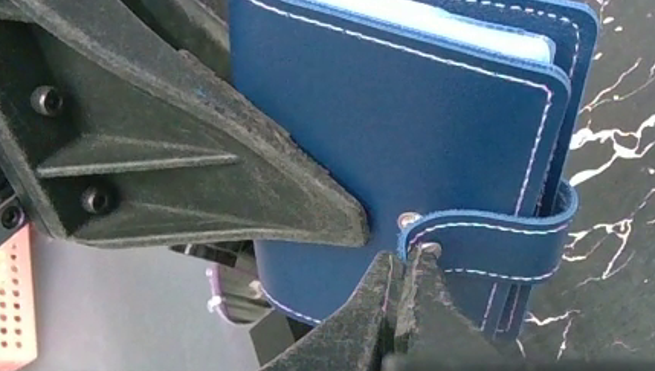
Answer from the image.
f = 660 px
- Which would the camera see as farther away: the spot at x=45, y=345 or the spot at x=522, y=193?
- the spot at x=45, y=345
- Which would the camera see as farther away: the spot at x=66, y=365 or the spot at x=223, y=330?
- the spot at x=66, y=365
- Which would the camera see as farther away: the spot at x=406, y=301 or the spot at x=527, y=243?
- the spot at x=527, y=243
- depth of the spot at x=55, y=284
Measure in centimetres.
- 80.9 centimetres
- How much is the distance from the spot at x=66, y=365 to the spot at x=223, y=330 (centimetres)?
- 23.5 centimetres
